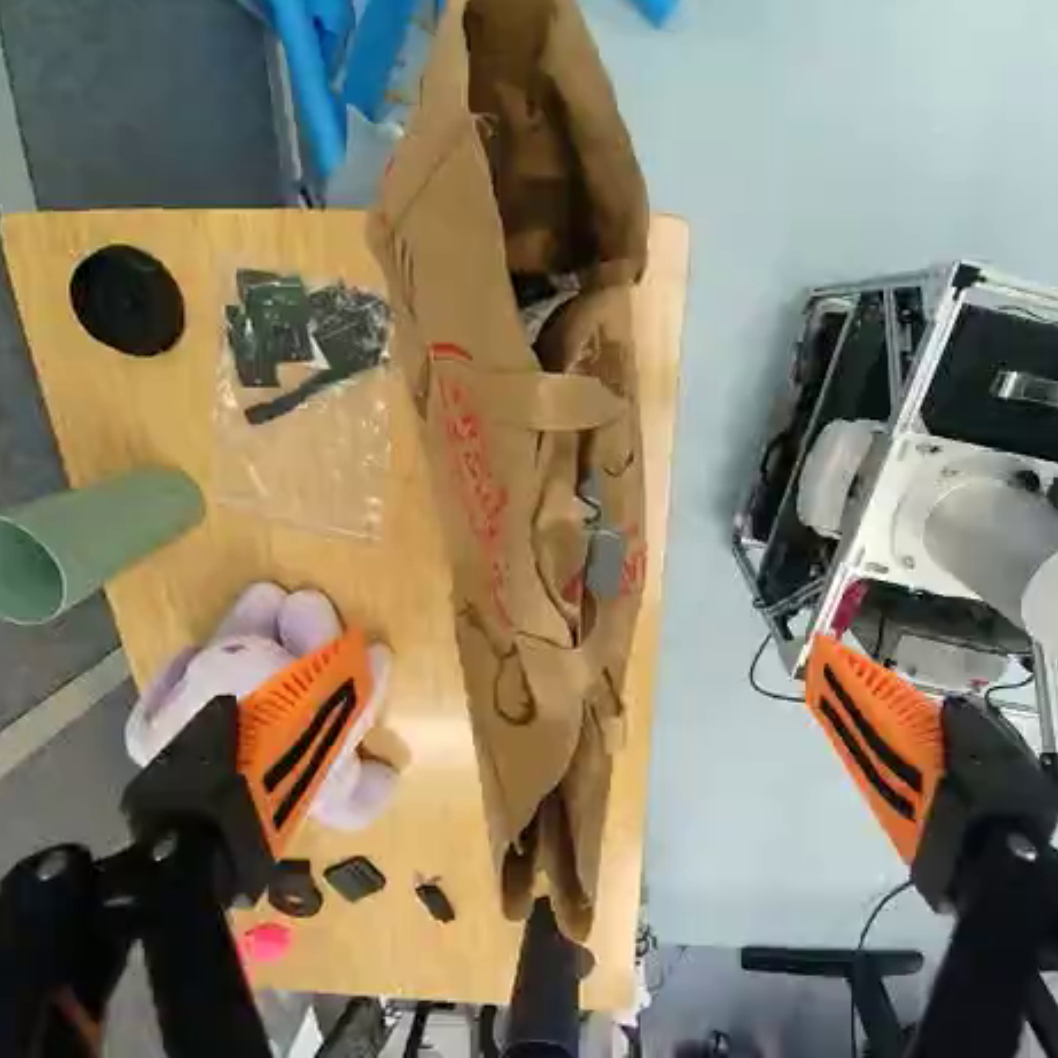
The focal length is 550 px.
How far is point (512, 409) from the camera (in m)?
0.208
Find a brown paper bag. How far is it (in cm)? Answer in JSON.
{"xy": [512, 175], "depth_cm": 24.8}
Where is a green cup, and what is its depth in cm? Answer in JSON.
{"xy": [28, 563], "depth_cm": 43.6}
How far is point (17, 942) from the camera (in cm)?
8.6
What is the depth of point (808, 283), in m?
1.119
